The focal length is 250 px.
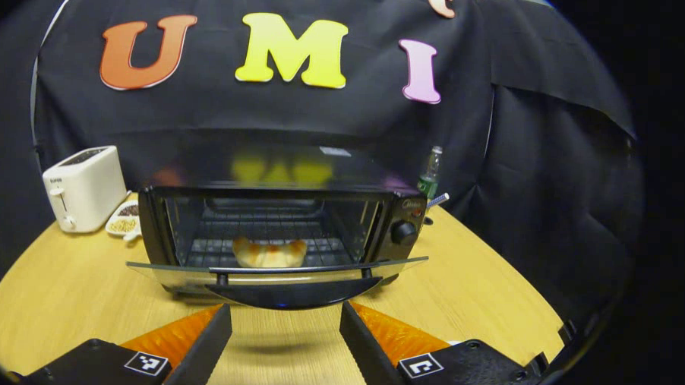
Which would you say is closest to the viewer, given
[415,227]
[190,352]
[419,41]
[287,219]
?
[190,352]

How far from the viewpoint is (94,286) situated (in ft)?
0.590

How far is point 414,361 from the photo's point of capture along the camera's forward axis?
70mm

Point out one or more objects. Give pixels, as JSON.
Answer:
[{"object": "wooden table", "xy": [60, 291]}]

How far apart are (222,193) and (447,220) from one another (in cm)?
59.9

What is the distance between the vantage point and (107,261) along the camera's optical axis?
233mm

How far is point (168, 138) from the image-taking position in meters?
0.529

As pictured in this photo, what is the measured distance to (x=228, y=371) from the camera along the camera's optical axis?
165 millimetres

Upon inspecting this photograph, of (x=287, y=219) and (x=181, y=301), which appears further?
(x=287, y=219)

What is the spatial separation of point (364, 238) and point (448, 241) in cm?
32.4

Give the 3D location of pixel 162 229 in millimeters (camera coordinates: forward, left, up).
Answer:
(193, 179, -41)

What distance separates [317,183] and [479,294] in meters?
0.379

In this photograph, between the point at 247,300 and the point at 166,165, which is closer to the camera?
the point at 247,300

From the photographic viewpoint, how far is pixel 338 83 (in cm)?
67.8

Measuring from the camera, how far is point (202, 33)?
45.9 centimetres

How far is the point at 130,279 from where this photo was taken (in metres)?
0.227

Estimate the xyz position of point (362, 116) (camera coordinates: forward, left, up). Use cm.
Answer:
(72.8, -7.1, 26.9)

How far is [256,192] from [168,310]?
21.5cm
